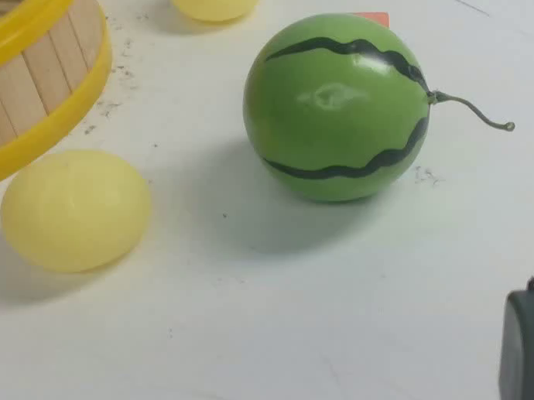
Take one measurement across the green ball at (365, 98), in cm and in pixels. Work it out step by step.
Actual size ≈ 6.8 cm
Opposite edges: (326, 14), (401, 174)
Size in the image = √((401 - 326)² + (174 - 14)²) = 177 px
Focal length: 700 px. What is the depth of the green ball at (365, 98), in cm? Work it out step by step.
Depth = focal length · actual size / size in the image = 700 · 6.8 / 177 = 26.9 cm
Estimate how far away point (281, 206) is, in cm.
30.0
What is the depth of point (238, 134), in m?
0.338
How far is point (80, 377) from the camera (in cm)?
24.5
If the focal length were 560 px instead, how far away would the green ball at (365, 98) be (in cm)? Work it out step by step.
Depth = focal length · actual size / size in the image = 560 · 6.8 / 177 = 21.5 cm
